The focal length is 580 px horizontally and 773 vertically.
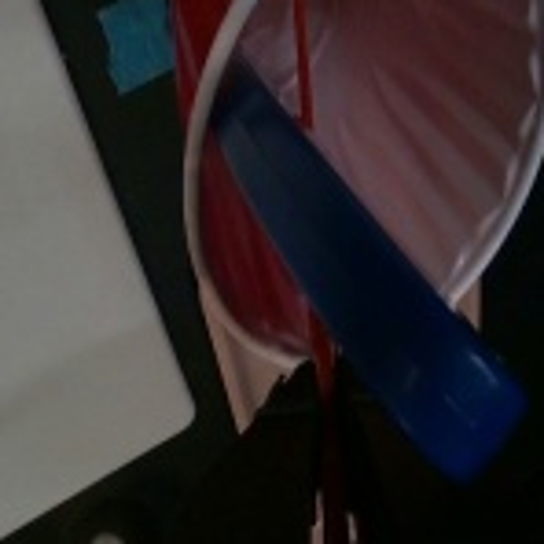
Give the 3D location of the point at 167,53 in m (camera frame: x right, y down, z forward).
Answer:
(-0.040, -0.062, 0.227)

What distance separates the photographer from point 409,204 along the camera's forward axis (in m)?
0.189

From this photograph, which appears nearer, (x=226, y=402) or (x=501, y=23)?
(x=501, y=23)

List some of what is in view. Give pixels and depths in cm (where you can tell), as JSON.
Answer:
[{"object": "blue knife", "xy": [380, 314]}, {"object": "red cup", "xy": [380, 75], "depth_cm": 20.0}]

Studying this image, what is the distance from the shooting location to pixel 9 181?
0.225 metres

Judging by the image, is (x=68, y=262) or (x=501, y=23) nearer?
(x=501, y=23)

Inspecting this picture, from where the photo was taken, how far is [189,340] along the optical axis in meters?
0.291

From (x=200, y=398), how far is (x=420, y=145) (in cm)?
17.3

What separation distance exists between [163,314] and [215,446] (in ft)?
0.271

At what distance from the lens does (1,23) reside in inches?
7.93

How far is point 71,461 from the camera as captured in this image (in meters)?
0.297

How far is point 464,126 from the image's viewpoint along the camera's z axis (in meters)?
0.171

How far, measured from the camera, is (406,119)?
19.1 cm

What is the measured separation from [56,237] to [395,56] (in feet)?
0.476

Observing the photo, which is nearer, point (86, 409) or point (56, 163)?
point (56, 163)

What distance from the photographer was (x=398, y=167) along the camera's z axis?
0.635ft

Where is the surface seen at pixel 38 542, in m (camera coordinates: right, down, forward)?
(-0.128, 0.111, 0.313)

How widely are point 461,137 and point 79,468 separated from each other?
0.230 meters
